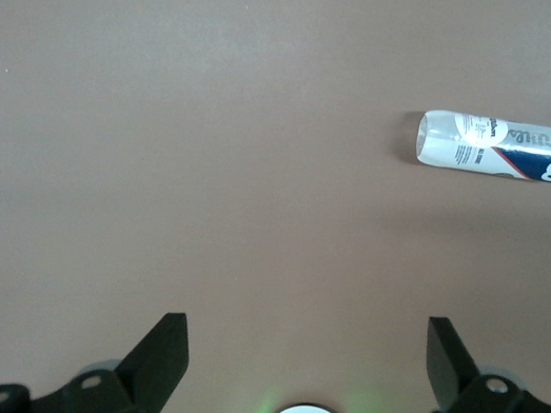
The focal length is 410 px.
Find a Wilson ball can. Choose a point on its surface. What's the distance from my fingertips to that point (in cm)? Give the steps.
Where the fingertips would meet: at (308, 340), depth ≈ 16.4 cm
Wilson ball can: at (463, 141), depth ≈ 52.0 cm
Forward = object depth - fingertip depth = 52.0 - 16.4 = 35.6 cm
Right of the fingertips ≈ 17.5 cm
Down from the fingertips ≈ -11.8 cm
Total distance = √(forward² + right² + down²) = √(35.6² + 17.5² + (-11.8)²) = 41.4 cm
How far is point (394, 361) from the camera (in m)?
0.677
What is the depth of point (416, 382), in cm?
68.5
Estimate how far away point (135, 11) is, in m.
0.569
